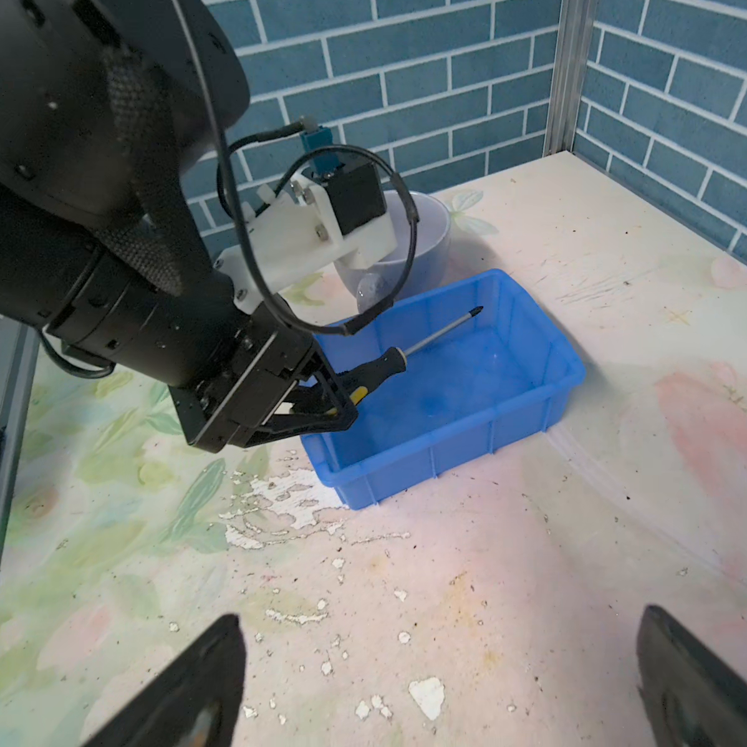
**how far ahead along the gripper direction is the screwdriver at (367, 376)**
I'd say 18.6cm.

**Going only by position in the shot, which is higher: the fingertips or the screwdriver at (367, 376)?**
The screwdriver at (367, 376) is higher in the shot.

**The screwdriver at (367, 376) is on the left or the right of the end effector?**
left

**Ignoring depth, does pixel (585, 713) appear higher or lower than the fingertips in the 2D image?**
In the 2D image, pixel (585, 713) appears lower than the fingertips.

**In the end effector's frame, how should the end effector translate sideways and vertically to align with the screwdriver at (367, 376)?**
Shift 4.4cm left and 3.3cm down.

